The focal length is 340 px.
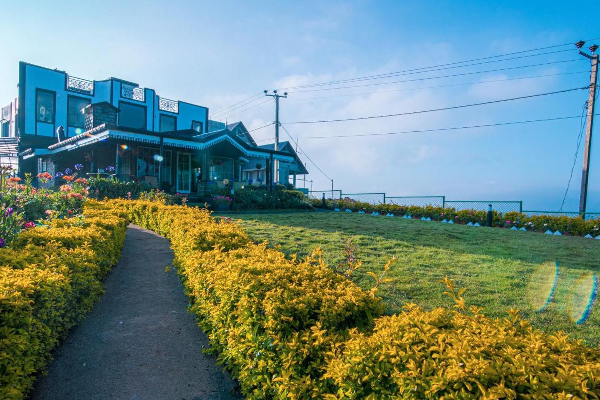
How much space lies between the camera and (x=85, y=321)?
172 inches

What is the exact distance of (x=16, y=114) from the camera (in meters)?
25.0

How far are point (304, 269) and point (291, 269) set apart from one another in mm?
127

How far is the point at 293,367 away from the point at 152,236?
8380 millimetres

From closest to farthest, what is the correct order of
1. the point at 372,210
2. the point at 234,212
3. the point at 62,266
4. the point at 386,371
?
the point at 386,371 < the point at 62,266 < the point at 234,212 < the point at 372,210

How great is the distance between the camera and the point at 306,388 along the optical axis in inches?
82.6

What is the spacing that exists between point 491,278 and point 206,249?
4.68m

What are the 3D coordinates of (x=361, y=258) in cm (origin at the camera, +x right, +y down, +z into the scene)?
(120, 115, 669)

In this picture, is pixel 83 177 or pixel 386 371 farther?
pixel 83 177

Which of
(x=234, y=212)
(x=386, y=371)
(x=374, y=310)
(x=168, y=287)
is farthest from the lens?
(x=234, y=212)

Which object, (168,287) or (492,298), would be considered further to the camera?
(168,287)

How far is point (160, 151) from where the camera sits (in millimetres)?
17966

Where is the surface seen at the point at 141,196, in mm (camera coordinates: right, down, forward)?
(-6506, -110, 14057)

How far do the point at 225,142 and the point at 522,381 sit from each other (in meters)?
18.8

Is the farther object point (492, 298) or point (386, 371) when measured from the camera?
point (492, 298)

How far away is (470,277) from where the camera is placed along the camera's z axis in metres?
5.77

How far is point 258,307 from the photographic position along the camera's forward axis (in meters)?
2.75

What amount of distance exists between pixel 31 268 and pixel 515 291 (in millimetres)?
6264

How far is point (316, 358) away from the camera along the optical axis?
223cm

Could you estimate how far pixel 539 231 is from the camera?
1421 cm

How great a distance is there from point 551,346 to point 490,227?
49.6ft

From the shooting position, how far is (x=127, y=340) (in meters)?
3.98

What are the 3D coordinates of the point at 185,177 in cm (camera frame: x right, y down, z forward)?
(-704, -138, 2110)
